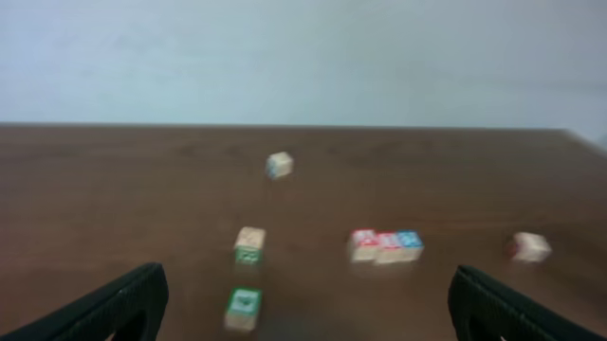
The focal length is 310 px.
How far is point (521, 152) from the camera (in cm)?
75.2
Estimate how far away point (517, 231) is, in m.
0.510
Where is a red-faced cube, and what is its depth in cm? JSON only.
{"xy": [363, 238], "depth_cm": 41.2}
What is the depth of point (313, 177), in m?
0.556
